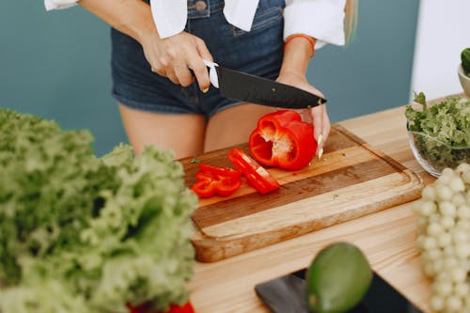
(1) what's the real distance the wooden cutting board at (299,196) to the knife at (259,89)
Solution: 163 mm.
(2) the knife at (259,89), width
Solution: 38 mm.
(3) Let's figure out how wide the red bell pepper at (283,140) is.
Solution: 84 mm.
